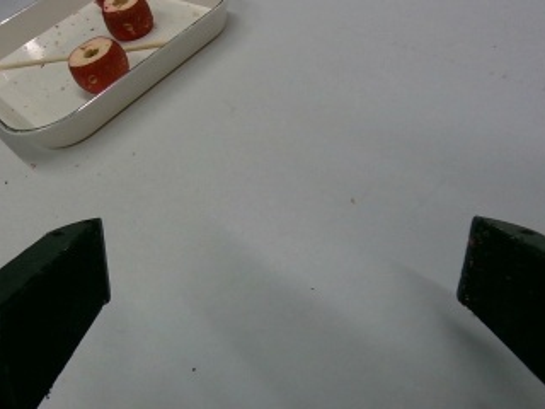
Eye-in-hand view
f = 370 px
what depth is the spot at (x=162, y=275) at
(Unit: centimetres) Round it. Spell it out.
thirteen centimetres
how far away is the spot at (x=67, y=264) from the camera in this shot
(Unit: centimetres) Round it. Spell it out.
seven centimetres
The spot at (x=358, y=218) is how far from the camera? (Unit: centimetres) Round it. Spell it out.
thirteen centimetres
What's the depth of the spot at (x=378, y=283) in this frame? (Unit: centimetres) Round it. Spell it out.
twelve centimetres
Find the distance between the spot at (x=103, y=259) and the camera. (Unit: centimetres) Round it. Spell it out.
eight centimetres
